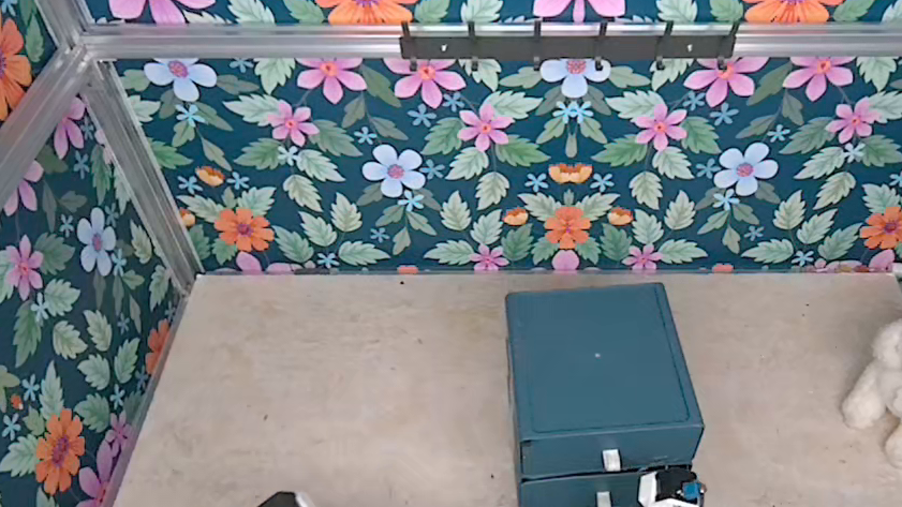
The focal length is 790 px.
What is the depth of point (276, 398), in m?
1.086
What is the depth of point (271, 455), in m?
1.040
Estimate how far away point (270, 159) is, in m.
1.100
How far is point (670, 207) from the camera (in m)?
1.169
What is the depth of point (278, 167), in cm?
110.8
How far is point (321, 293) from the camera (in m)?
1.217
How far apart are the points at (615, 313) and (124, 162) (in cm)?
70.8
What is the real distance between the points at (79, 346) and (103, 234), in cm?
15.9
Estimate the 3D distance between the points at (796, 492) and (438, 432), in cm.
46.4
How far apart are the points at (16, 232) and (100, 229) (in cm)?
16.6
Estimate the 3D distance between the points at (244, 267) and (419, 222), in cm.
30.2
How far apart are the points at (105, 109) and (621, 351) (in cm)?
73.3
